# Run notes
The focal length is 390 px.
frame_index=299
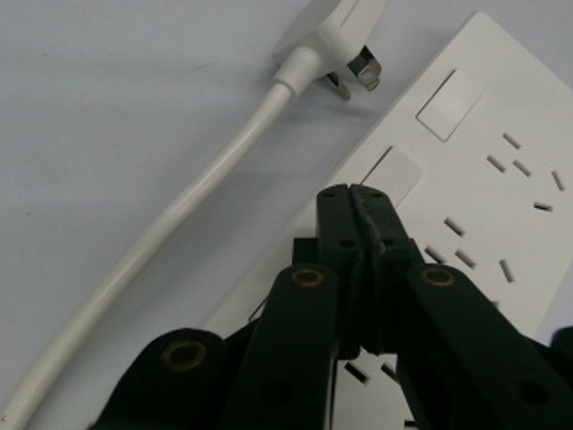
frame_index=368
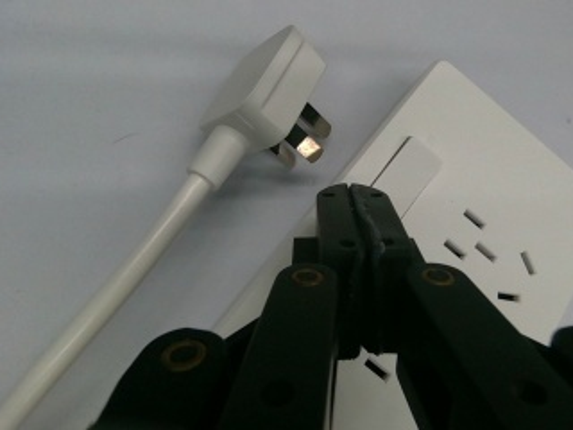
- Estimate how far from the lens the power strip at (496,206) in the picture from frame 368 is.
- roughly 12.3 centimetres
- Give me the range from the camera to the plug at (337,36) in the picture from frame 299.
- roughly 12.5 centimetres
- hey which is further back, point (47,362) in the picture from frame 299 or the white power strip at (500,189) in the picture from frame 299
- the white power strip at (500,189) in the picture from frame 299
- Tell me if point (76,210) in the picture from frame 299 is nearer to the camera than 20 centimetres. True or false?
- true
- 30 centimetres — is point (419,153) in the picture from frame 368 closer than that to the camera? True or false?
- true
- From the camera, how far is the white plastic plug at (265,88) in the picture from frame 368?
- roughly 10.8 centimetres
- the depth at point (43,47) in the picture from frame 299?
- roughly 14.5 centimetres
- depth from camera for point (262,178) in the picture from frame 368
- roughly 14.1 centimetres
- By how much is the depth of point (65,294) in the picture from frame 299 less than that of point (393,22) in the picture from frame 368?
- 3.3 centimetres
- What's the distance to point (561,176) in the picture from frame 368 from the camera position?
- roughly 12.9 centimetres
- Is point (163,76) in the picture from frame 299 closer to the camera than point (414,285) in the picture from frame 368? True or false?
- false
